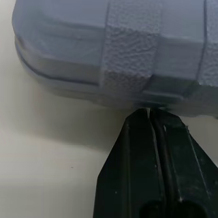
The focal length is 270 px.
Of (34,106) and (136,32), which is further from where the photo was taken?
(34,106)

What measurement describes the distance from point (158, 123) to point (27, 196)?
0.05m

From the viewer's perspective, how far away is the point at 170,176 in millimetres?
61

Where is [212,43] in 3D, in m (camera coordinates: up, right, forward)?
(0.014, 0.023, 0.057)

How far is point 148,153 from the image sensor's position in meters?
0.07

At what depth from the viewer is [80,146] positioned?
101 mm

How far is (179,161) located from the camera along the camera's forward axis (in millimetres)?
63

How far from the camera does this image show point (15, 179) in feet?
0.32

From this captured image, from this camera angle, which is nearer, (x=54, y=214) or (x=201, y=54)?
(x=201, y=54)

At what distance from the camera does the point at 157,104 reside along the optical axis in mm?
79

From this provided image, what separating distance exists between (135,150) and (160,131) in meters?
0.01

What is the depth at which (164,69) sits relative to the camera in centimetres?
6.1

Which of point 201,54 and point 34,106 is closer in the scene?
point 201,54

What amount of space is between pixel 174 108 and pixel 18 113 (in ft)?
0.19

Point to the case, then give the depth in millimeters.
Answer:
(180, 29), 57 millimeters

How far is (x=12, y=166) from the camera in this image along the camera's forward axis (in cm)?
9.8

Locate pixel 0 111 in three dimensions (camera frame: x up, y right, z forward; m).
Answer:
(-0.001, -0.039, 0.101)

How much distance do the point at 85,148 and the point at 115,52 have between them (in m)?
0.05
